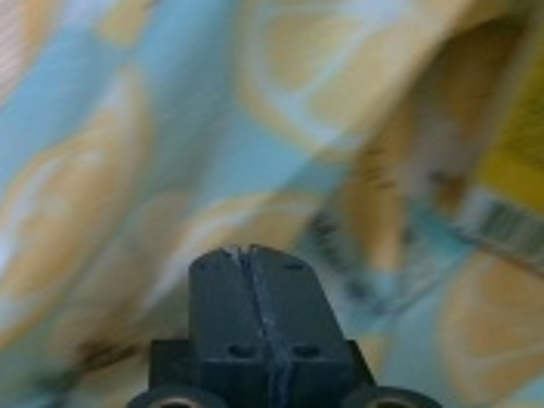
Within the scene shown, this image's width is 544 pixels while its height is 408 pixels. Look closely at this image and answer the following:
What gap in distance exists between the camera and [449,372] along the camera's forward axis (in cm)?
14.4

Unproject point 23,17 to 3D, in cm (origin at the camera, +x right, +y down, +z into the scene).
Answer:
(-7.3, -5.5, 19.4)

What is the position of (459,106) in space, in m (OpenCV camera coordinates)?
(0.043, -0.022, 0.167)

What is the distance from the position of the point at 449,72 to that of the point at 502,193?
44 mm

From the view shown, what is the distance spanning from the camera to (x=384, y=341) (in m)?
0.14

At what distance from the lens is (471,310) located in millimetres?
150

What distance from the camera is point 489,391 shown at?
143mm

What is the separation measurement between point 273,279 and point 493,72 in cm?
9.7

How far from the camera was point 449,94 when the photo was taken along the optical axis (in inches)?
6.62

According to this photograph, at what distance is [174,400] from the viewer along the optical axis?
0.240 feet

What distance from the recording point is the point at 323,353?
0.263 feet

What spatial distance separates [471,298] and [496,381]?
1.8cm

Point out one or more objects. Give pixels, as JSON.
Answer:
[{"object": "bag", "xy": [171, 128]}]

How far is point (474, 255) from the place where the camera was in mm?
155
